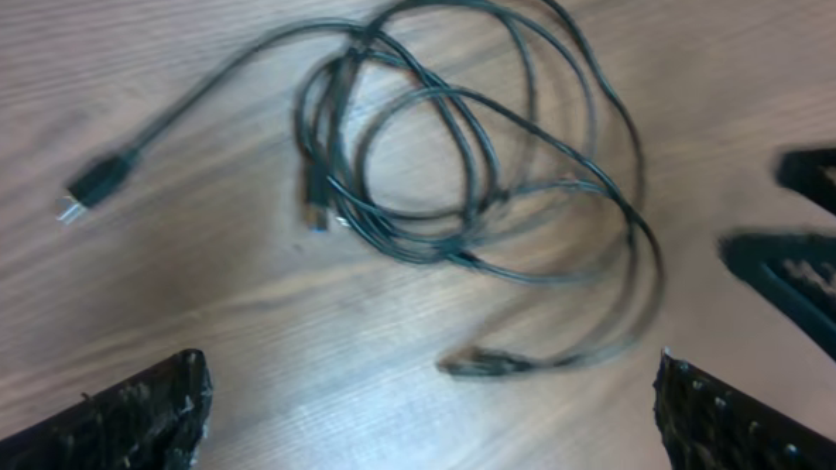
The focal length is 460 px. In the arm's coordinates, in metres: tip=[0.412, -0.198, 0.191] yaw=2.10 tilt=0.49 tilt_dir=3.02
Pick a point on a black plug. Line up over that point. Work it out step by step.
Black plug: at (102, 178)
Where the gripper would land: (339, 248)
Gap right in the image: about -0.124 m
Gap up in the image: about 0.042 m
Image right, in the arm's axes = (cos(yaw), sin(yaw)) = (cos(2.10), sin(2.10)) = (-0.505, 0.863)
Image up, in the arm's axes = (-sin(yaw), cos(yaw)) = (-0.863, -0.505)
Move = gap right * image right + gap up * image up = -0.124 * (-0.505, 0.863) + 0.042 * (-0.863, -0.505) = (0.026, -0.128) m
Goal = tip + move = (0.412, -0.198) + (0.026, -0.128) = (0.438, -0.326) m
Distance to move = sqrt(0.026^2 + (-0.128)^2) = 0.131 m
Lined up before the move (within 0.02 m)? 0.131 >= 0.02, so no
